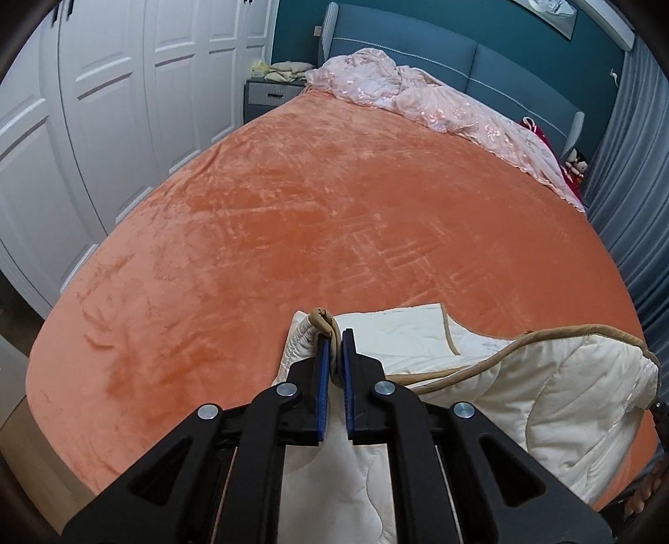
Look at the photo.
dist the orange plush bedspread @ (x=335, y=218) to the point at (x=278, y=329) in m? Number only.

0.220

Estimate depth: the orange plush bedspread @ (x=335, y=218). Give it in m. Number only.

0.422

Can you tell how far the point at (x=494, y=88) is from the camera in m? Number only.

1.066

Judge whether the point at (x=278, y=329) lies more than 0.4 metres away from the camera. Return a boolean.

False

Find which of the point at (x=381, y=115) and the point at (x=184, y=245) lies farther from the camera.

point at (x=381, y=115)

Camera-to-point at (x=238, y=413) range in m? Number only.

0.069

